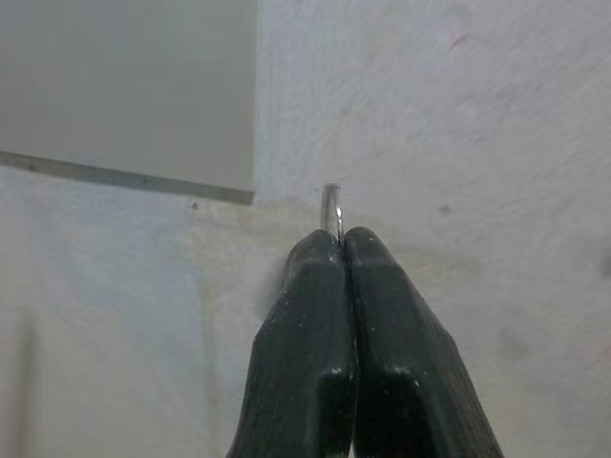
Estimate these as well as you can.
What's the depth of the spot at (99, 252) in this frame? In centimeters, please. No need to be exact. 24
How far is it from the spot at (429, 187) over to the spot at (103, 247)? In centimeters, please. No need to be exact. 19
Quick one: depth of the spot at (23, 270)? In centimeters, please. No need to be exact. 26
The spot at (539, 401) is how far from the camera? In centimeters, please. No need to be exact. 20
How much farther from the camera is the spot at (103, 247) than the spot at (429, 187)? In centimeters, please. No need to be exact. 7
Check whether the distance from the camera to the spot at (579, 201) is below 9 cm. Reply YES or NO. NO
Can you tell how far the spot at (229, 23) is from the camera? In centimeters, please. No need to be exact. 16
